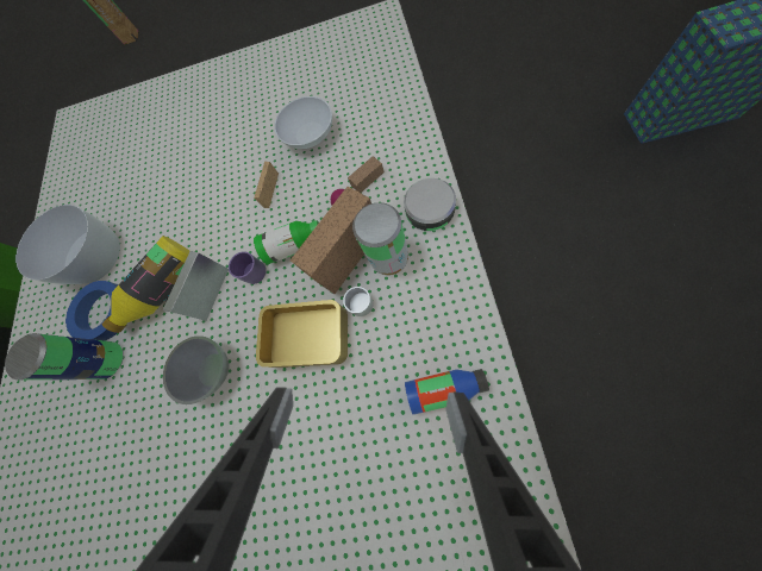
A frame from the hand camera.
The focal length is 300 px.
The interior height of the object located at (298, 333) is 35 mm.
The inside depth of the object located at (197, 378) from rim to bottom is 44 mm.
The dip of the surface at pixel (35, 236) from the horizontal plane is 85 degrees.
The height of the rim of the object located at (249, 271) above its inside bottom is 39 mm.
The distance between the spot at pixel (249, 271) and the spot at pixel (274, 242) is 65 mm.
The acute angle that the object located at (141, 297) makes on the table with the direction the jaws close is 55 degrees.
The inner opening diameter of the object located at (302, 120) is 111 mm.
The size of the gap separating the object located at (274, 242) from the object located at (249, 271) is 11 mm.
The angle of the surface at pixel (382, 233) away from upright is 89 degrees.
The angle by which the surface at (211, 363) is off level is 1 degree.
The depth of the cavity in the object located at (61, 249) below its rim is 67 mm.
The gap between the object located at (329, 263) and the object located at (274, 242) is 30 mm.
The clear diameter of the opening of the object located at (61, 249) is 148 mm.
